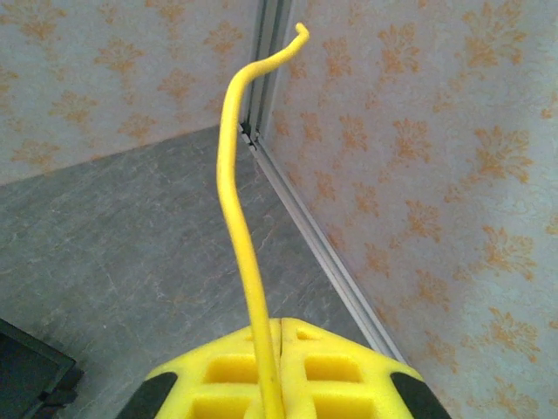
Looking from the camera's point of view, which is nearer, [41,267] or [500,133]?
[500,133]

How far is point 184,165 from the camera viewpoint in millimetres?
558

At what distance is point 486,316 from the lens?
369mm

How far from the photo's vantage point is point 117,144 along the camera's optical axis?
54.1 centimetres

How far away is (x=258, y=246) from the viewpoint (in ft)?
1.680

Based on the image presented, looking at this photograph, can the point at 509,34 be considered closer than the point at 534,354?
Yes

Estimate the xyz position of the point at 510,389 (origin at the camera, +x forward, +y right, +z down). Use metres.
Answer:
(0.376, 0.254, 0.204)

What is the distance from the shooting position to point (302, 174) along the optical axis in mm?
596

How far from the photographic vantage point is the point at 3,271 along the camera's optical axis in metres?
0.428

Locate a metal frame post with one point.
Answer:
[268,70]

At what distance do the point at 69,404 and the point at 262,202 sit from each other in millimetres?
353

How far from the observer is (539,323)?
319 millimetres

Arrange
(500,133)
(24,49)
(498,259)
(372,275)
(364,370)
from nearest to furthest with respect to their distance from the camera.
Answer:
(364,370) → (500,133) → (498,259) → (24,49) → (372,275)

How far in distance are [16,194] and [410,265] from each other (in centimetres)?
55.6

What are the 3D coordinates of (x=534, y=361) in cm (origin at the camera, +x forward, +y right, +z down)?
(33.9, 25.2, 15.5)

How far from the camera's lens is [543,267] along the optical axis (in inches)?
11.65

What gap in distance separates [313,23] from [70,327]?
483 mm

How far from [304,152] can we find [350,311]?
0.260 metres
